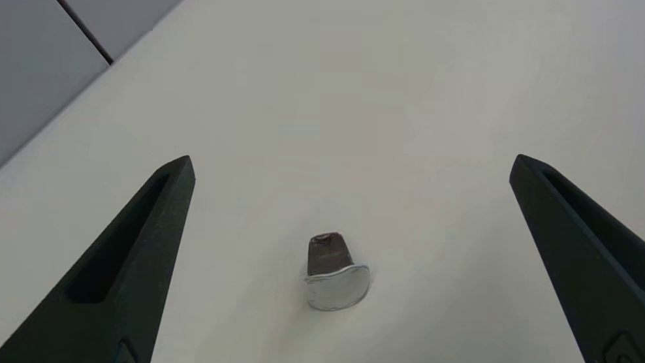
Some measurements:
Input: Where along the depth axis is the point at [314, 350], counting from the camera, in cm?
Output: 20.4 cm from the camera.
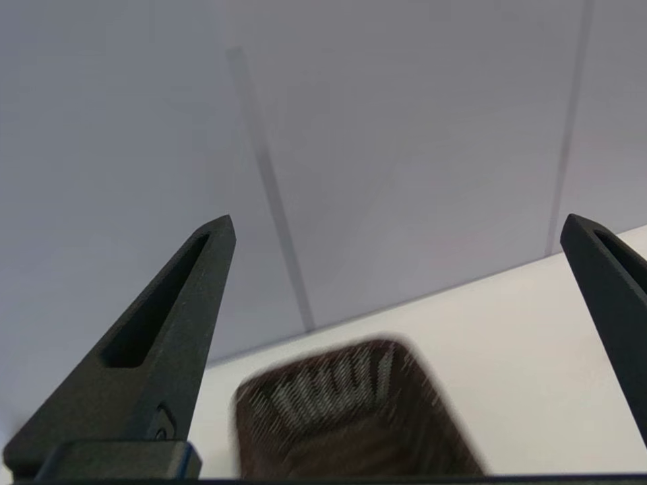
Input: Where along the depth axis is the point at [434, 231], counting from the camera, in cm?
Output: 60.3 cm from the camera.
